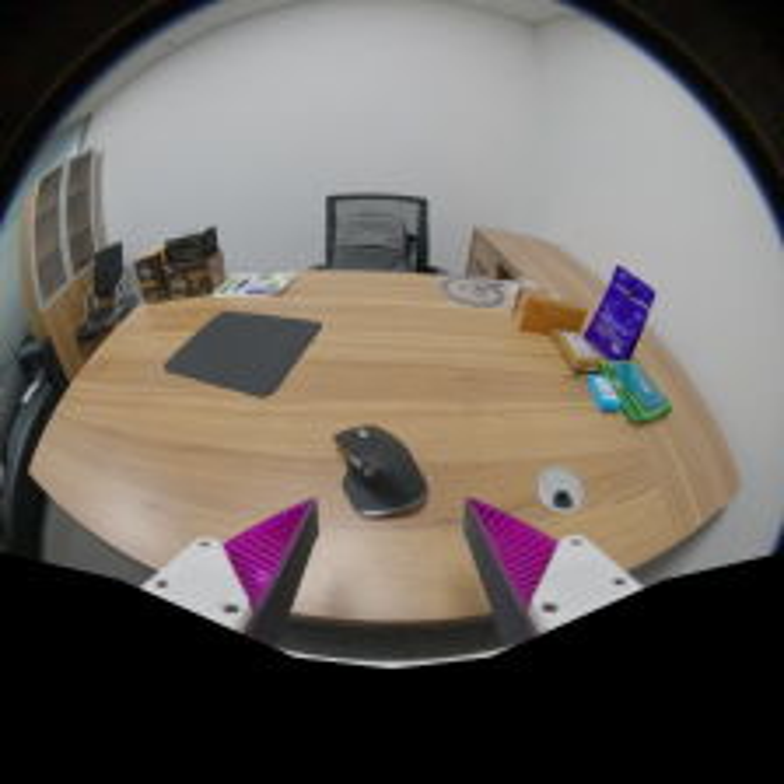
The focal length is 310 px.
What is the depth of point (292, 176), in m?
1.409
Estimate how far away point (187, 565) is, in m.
0.075
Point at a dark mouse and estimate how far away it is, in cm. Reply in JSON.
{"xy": [383, 477], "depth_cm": 29.3}
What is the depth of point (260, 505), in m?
0.291
